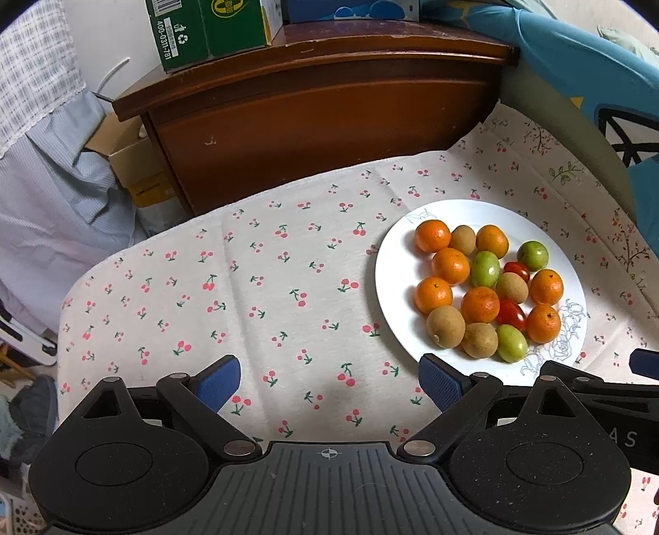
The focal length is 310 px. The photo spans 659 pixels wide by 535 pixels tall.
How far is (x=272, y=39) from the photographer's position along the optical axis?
242 millimetres

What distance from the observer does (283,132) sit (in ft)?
1.086

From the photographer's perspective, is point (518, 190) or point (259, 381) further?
point (518, 190)

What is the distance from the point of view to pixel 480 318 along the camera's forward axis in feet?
0.691

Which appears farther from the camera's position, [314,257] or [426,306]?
[314,257]

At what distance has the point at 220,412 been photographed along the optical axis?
0.204 metres

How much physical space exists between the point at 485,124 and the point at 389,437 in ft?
1.283

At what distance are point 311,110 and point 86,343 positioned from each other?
0.359 metres

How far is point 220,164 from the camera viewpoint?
0.346 m

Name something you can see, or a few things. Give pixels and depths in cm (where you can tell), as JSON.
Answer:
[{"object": "green carton", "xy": [205, 29]}, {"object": "cherry-print cloth", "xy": [255, 263], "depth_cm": 28.4}, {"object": "dark wooden cabinet", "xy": [321, 123], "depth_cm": 33.1}]

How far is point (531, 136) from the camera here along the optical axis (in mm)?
277

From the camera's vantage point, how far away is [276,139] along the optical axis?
0.337 m

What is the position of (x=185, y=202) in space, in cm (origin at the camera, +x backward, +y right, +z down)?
(-38.3, -20.2, -11.3)

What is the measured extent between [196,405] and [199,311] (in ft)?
0.649

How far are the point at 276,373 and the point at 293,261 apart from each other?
0.351ft

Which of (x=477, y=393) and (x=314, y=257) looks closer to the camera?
(x=477, y=393)

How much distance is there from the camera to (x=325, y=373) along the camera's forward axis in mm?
220

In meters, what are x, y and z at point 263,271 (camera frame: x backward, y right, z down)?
(-0.278, -0.062, -0.012)
